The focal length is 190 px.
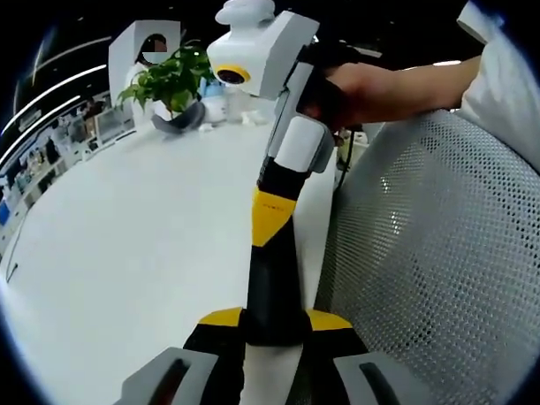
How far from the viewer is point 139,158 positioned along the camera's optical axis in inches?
14.96

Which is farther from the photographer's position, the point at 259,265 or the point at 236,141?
the point at 236,141

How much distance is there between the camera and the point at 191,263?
0.154 meters

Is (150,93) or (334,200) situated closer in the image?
(334,200)

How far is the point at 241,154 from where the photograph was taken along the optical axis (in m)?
0.344

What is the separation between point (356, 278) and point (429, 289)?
0.070 meters

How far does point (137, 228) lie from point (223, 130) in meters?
0.385

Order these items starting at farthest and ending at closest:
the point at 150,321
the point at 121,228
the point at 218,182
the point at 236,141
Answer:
1. the point at 236,141
2. the point at 218,182
3. the point at 121,228
4. the point at 150,321

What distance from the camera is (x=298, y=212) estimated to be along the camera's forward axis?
8.20 inches

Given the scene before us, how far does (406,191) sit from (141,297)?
0.241 m

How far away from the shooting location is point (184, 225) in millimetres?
194

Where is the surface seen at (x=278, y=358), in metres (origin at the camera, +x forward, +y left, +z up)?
(0.091, -0.005, -0.102)

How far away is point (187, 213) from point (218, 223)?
0.151 ft

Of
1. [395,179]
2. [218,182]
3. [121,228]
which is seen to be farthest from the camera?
[218,182]

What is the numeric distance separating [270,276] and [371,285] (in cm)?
7.8

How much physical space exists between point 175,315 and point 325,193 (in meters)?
0.218

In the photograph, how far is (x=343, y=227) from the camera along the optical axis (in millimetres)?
187

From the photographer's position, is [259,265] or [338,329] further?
[259,265]

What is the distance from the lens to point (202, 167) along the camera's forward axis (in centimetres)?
30.5

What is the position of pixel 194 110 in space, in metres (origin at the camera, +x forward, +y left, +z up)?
(0.521, 0.245, 0.304)

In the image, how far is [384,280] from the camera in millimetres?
108

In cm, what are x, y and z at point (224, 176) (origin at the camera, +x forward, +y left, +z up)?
(27.7, 7.0, 4.0)

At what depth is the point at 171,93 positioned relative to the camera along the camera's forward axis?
0.465 metres
